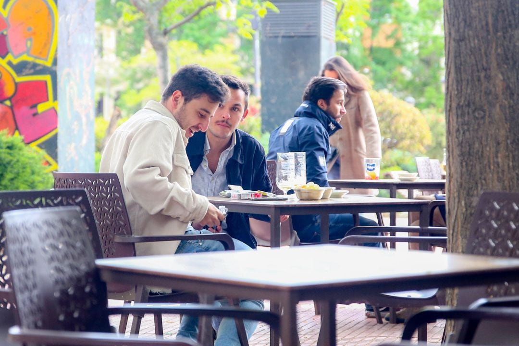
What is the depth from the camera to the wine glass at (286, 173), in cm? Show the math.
Opposite edges: (285, 152), (285, 195)
Physical size across the view ≈ 23.7 cm
Size in the image = 195 - 152 = 43 px
Focal length ≈ 1680 px
Distance from the camera = focal length * physical size / size in the image = 1680 * 23.7 / 43 = 926.0 cm
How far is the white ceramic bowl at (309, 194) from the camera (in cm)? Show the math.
Opposite edges: (294, 191), (324, 190)
Physical size across the view ≈ 16.7 cm
Size in the image = sqrt((324 - 294)^2 + (191 - 190)^2) = 30 px
Distance from the camera = focal length * physical size / size in the image = 1680 * 16.7 / 30 = 935.2 cm
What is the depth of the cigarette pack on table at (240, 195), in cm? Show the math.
Opposite edges: (231, 195), (251, 195)
Physical size across the view ≈ 11.0 cm
Size in the image = 251 - 231 = 20 px
Distance from the camera = focal length * physical size / size in the image = 1680 * 11.0 / 20 = 924.0 cm
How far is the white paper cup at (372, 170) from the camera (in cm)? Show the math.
Opposite edges: (372, 157), (372, 179)
Physical size across the view ≈ 17.4 cm
Size in the image = 179 - 157 = 22 px
Distance from the camera = focal length * physical size / size in the image = 1680 * 17.4 / 22 = 1328.7 cm
